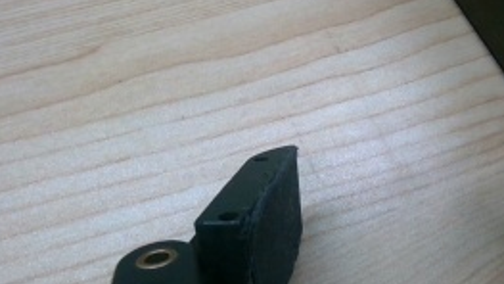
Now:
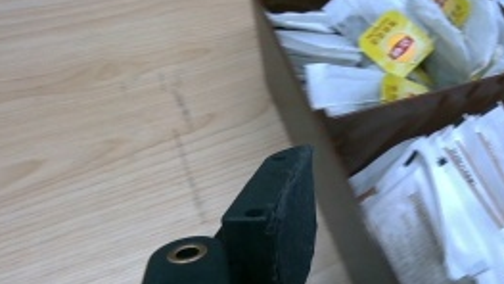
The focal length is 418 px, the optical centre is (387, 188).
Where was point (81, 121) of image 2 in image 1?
out of view
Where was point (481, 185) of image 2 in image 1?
out of view
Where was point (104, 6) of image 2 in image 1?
out of view
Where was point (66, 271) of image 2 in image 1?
out of view
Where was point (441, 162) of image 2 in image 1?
out of view
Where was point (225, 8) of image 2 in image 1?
out of view
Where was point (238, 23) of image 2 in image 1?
out of view
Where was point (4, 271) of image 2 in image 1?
out of view
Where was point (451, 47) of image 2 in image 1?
out of view
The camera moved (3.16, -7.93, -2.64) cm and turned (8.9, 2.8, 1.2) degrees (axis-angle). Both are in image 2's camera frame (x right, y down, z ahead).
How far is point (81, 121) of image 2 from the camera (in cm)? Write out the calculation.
In image 1: out of view, so can't triangulate
Depth by eye ≈ 21.8 cm
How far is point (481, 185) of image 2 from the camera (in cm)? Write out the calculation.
In image 1: out of view, so can't triangulate
Depth by eye ≈ 16.7 cm
